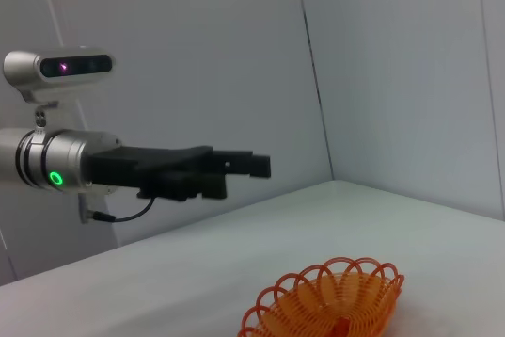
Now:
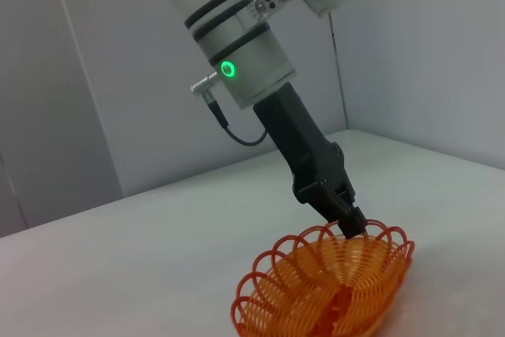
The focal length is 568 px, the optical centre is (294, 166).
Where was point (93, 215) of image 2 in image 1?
[89, 263]
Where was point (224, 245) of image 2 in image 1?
[221, 287]
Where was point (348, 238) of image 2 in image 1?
[345, 275]
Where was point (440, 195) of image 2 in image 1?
[424, 238]
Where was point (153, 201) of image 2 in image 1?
[149, 249]
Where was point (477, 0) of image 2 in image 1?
[451, 61]
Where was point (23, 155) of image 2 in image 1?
[16, 208]
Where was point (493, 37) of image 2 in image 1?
[466, 93]
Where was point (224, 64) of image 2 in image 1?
moved
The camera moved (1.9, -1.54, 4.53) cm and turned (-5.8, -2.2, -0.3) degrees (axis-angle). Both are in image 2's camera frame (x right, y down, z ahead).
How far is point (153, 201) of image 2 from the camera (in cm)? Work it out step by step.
Match in image 1: (149, 249)
Lens distortion: small
Corrected for the turn = (149, 249) rotated by (5.8, 2.2, 0.3) degrees = (173, 190)
Parallax in x = 173 - 153 = 20 px
Pixels from centre = 173 - 294 = -121 px
Depth = (focal length * move right - pixels from centre * move ahead) / parallax = (568 * 1.9 - (-121) * 4.53) / 20 = (1079.2 - (-548.13)) / 20 = 1627.33 / 20 = 81.4 cm
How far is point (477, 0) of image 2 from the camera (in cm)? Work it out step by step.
Match in image 1: (451, 61)
Lens distortion: small
Corrected for the turn = (451, 61) rotated by (5.8, 2.2, 0.3) degrees = (480, -1)
Parallax in x = 480 - 477 = 3 px, too small to triangulate
Depth ≈ 63.3 cm
